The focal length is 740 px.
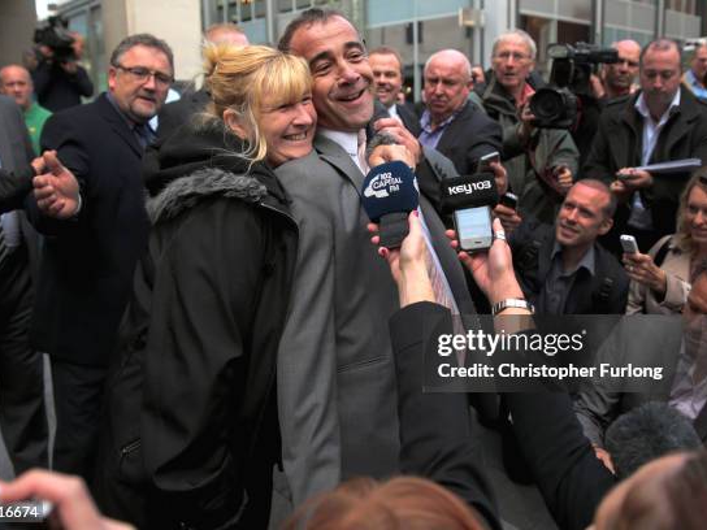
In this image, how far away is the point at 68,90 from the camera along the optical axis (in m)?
6.24

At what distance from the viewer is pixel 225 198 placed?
1509mm

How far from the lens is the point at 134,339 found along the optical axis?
1625 mm

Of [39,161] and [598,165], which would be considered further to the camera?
[598,165]

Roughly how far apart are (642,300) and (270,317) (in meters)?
1.96

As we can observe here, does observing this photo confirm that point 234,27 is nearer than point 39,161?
No

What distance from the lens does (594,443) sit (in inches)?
95.4

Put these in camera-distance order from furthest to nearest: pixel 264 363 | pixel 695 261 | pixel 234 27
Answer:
pixel 234 27
pixel 695 261
pixel 264 363

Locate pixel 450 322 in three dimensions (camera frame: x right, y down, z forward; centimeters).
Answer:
(16, 10, 125)

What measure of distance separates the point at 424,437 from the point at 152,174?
89cm

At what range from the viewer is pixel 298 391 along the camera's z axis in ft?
4.95

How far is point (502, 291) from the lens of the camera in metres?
1.44

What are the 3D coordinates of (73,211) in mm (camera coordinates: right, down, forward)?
(-926, -178, 2434)

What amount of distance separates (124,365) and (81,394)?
1174 millimetres

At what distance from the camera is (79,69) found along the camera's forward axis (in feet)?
20.5

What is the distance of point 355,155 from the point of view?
1.81 metres

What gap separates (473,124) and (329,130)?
2208 mm

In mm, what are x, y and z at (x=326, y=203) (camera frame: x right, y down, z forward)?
(-57, -133, 1585)

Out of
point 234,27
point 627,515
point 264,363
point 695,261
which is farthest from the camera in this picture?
point 234,27

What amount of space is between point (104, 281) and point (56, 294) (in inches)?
7.1

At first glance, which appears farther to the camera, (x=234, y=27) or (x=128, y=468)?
(x=234, y=27)

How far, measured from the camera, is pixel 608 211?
3.34m

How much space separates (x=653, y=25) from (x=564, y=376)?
16.7 meters
